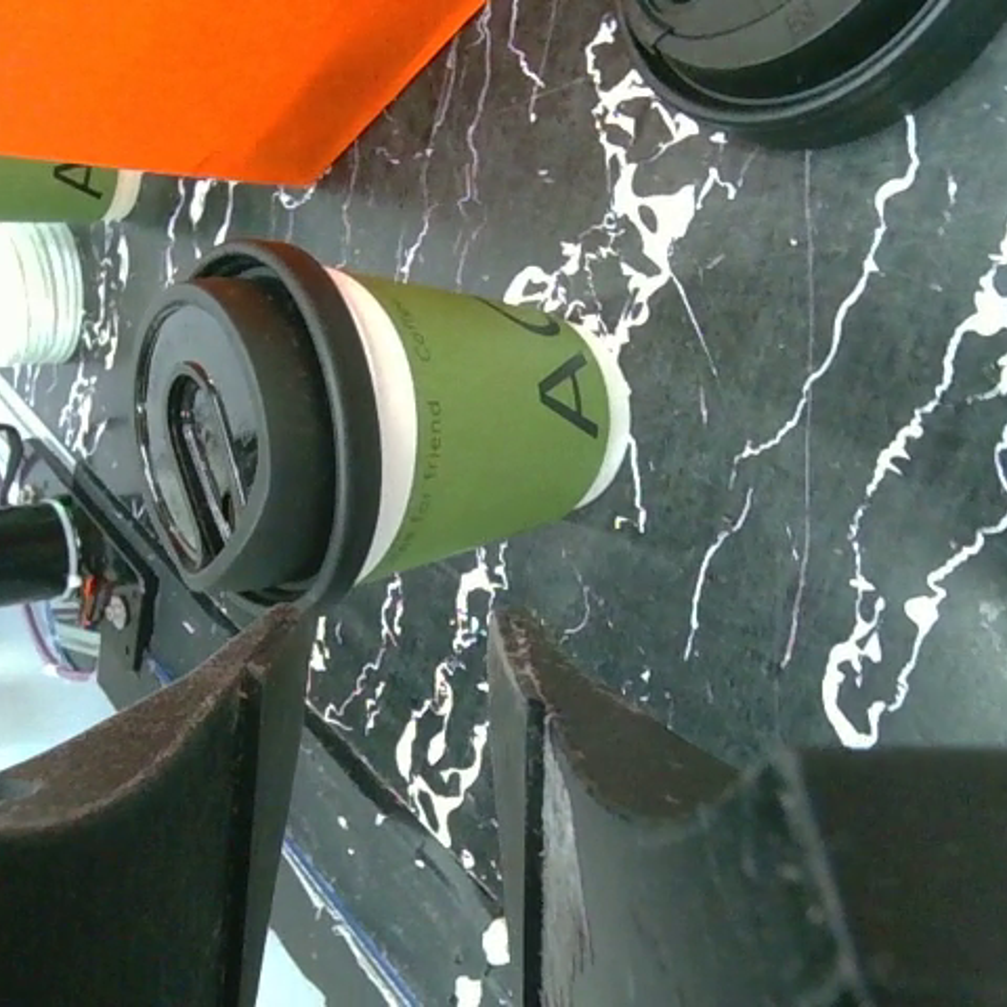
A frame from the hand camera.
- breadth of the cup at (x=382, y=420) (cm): 8
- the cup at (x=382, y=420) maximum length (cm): 12
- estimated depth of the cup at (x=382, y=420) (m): 0.19
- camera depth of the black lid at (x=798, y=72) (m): 0.19
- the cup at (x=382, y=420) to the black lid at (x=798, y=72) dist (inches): 4
